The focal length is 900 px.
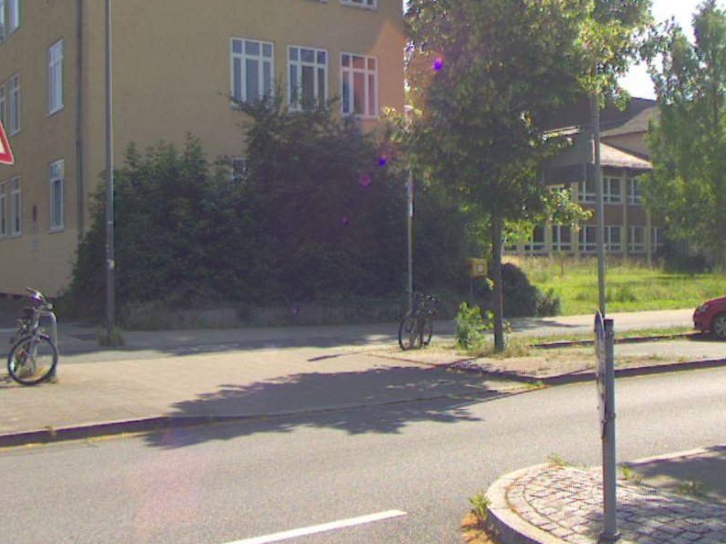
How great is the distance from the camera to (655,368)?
12.4m

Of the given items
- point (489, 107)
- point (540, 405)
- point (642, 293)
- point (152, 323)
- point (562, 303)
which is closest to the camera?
point (540, 405)

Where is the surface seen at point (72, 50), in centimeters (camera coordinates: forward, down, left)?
(2523, -605, 829)

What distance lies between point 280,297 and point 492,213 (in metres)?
7.76

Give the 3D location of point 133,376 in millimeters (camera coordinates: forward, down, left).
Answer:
(11089, 1247, 2849)

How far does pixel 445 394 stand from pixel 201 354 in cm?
480

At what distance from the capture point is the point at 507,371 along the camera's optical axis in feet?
39.6

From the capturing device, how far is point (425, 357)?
13.5 metres

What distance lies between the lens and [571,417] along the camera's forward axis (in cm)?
859

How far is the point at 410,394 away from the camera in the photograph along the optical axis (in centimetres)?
1020

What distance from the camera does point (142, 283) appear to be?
19647 mm

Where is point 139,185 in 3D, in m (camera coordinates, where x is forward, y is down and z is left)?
(21.47, -1.99, 5.39)

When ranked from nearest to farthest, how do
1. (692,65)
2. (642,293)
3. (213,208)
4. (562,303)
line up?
(213,208), (562,303), (642,293), (692,65)

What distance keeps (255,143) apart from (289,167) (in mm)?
1336

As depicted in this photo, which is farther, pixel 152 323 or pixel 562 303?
pixel 562 303

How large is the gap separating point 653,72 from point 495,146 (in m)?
37.4

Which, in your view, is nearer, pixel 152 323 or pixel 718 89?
pixel 152 323

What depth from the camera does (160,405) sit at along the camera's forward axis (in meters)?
9.17

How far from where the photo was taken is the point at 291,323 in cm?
1930

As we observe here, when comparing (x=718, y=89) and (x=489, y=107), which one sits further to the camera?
(x=718, y=89)

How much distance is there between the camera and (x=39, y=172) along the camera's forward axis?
93.7 ft

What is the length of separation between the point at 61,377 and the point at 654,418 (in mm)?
6918

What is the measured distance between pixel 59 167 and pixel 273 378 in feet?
58.8
